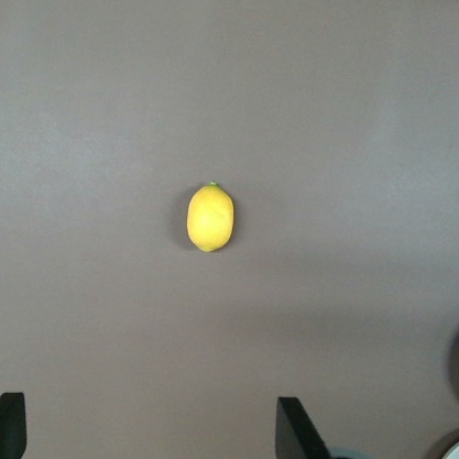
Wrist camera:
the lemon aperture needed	59 mm.
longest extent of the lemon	91 mm.
